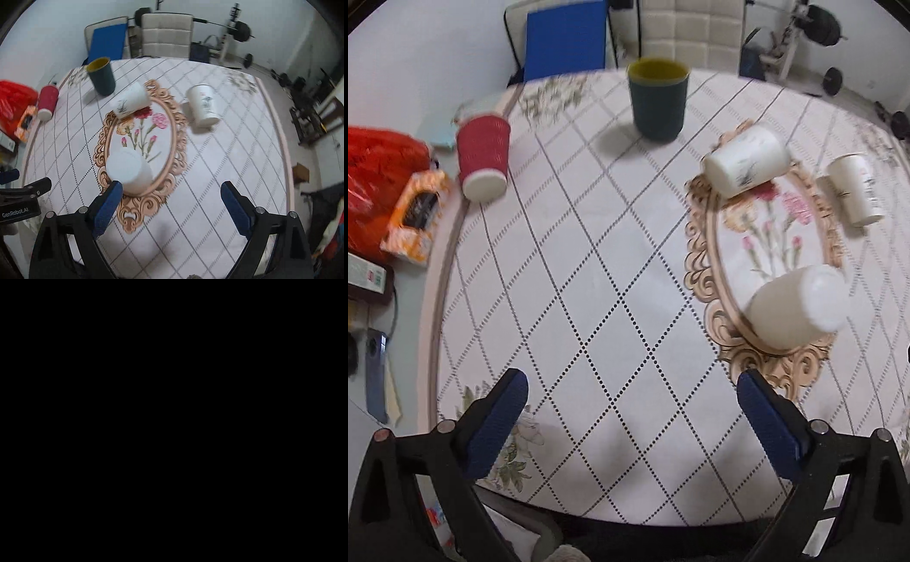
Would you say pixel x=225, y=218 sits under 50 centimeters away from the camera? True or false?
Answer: true
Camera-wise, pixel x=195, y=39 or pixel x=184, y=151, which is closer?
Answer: Pixel x=184, y=151.
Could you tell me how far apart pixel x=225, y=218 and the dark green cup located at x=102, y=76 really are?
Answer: Somewhere around 47.0 centimeters.
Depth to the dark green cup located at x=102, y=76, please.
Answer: It's roughly 28.5 centimeters from the lens.
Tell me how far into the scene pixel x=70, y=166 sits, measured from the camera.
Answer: About 26.6 centimeters.
